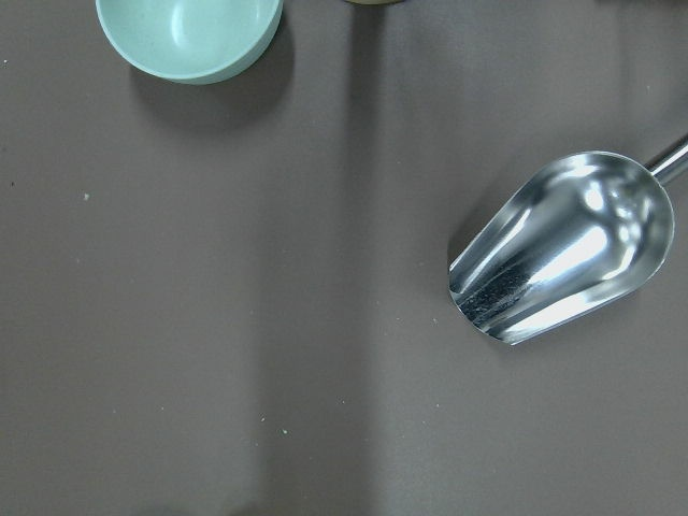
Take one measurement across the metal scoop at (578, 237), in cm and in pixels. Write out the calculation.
Real size ≈ 9.7 cm
Opposite edges: (545, 167), (609, 301)
Size in the image = sqrt((609 - 545)^2 + (301 - 167)^2) = 148 px
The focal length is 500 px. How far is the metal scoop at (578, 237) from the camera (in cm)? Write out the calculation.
Distance = focal length * real size / size in the image = 500 * 9.7 / 148 = 32.8 cm
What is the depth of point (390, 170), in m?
0.373
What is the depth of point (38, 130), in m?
0.410
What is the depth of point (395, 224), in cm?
37.2
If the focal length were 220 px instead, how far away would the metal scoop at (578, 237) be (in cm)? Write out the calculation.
Distance = focal length * real size / size in the image = 220 * 9.7 / 148 = 14.4 cm
